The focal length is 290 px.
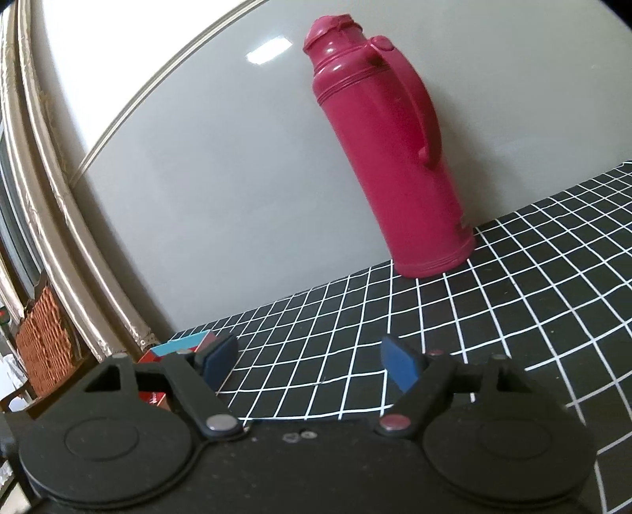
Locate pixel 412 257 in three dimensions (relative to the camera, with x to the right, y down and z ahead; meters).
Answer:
(0.138, -0.014, 0.376)

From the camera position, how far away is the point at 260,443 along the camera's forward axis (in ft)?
0.166

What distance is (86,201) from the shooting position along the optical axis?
2.166 feet

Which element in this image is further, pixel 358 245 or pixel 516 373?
pixel 358 245

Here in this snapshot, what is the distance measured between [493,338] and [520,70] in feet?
1.422

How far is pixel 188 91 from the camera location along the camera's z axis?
0.466m

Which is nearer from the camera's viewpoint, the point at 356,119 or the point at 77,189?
the point at 356,119

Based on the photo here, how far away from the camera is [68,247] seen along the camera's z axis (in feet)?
1.969

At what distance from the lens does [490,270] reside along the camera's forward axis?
1.006 feet

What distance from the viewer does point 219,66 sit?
0.432 metres

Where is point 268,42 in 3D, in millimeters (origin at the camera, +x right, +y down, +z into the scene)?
(-73, -393, 396)

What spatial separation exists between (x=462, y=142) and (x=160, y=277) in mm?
730

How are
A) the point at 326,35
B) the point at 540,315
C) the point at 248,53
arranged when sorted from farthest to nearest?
1. the point at 248,53
2. the point at 326,35
3. the point at 540,315

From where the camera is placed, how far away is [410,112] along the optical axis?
29.9cm

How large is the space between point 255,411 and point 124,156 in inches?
24.97

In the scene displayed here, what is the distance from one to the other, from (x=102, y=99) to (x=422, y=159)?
2.530 ft

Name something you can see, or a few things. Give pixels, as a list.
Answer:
- box [186, 344]
- wicker chair [44, 336]

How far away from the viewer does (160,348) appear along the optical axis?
18.40 inches
